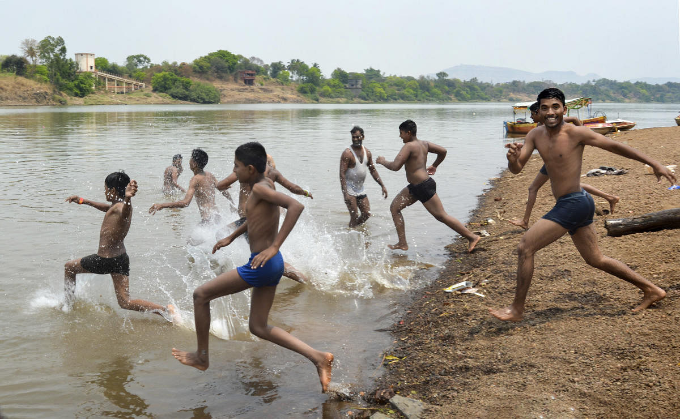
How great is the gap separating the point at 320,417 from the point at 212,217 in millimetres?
4300

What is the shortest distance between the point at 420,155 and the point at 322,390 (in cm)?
421

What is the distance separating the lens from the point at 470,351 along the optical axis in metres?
4.47

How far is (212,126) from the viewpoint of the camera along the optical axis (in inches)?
1367

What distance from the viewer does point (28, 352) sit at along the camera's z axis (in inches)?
199

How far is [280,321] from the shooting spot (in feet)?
19.5

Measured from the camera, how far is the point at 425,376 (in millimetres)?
4242

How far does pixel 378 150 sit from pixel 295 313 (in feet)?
52.9

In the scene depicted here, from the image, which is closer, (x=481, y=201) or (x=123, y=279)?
(x=123, y=279)

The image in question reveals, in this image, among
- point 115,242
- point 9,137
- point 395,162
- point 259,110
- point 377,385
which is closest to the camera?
point 377,385

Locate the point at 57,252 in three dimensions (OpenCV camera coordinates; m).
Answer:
(-4.22, 0.65, 8.19)

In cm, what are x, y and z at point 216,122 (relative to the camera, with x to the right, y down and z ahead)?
(-891, -626, 3947)

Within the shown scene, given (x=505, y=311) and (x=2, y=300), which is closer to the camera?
(x=505, y=311)

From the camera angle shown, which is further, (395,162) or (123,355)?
(395,162)

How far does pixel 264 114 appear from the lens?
5638cm

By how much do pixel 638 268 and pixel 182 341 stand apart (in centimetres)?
447

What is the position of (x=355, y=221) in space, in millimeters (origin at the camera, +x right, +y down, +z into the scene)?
(261, 202, 9539)

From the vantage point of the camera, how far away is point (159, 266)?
25.5 feet

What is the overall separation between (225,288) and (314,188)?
32.6ft

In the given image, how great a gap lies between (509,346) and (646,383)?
1077 millimetres

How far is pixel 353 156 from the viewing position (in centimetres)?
893

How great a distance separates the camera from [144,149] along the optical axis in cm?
2114

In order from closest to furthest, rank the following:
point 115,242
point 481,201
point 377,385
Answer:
point 377,385 → point 115,242 → point 481,201
